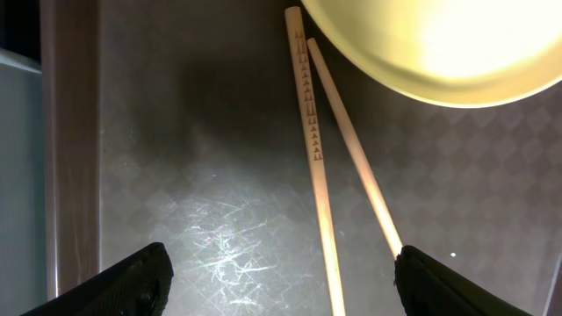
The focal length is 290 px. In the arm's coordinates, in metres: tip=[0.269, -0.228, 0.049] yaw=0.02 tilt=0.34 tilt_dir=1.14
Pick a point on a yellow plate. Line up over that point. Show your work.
Yellow plate: at (463, 53)
Going straight down, the gripper lands at: (265, 208)
Error right in the picture ≈ 0.103 m
Error up in the picture ≈ 0.081 m
Picture right, in the arm's axes = (cos(yaw), sin(yaw)) = (cos(0.02), sin(0.02)) = (1.000, 0.020)
Picture up, in the arm's axes = (-sin(yaw), cos(yaw)) = (-0.020, 1.000)
Move = error right × picture right + error up × picture up = 0.103 × (1.000, 0.020) + 0.081 × (-0.020, 1.000) = (0.101, 0.083) m
Target = tip + move = (0.269, -0.228) + (0.101, 0.083) = (0.370, -0.145) m
Length of the move = √(0.101² + 0.083²) = 0.131 m
Already lined up (within 0.02 m)? 0.131 ≥ 0.02, so no
